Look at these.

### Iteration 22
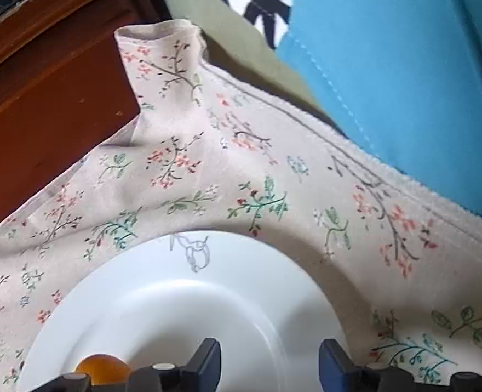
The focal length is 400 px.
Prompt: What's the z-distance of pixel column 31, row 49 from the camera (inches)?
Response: The range from the camera to pixel column 31, row 49 is 11.2 in.

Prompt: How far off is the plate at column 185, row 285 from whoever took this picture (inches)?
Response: The plate at column 185, row 285 sits 9.0 in from the camera.

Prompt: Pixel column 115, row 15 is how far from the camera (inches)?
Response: The estimated depth of pixel column 115, row 15 from the camera is 11.9 in.


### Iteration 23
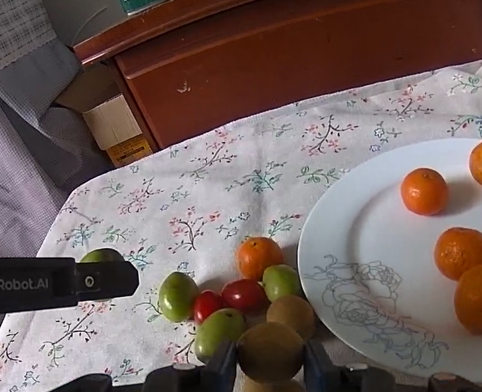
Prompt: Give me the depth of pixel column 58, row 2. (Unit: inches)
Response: Seen from the camera, pixel column 58, row 2 lies at a depth of 30.0 in.

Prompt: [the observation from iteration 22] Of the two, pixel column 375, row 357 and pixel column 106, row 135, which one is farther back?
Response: Of pixel column 375, row 357 and pixel column 106, row 135, the more remote from the camera is pixel column 106, row 135.

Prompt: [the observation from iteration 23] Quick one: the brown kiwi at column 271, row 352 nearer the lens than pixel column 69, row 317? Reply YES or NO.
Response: YES.


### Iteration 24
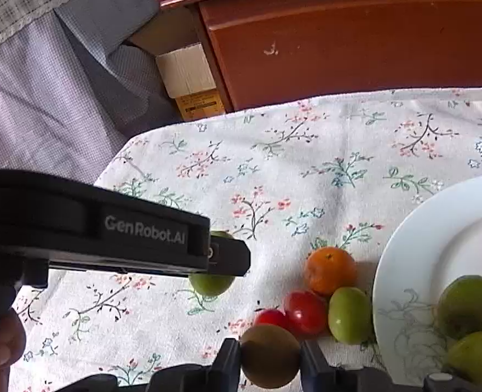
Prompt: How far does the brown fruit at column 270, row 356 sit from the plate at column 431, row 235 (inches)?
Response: The vector from the plate at column 431, row 235 to the brown fruit at column 270, row 356 has a length of 5.7 in.

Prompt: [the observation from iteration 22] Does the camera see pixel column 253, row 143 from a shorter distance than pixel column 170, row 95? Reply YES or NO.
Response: YES.

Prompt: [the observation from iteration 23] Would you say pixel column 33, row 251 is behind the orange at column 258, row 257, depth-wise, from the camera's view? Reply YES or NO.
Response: YES.

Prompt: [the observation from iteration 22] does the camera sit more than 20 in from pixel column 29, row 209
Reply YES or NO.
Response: NO.

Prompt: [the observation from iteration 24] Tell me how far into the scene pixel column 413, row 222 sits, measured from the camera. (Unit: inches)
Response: From the look of it, pixel column 413, row 222 is 9.1 in from the camera.

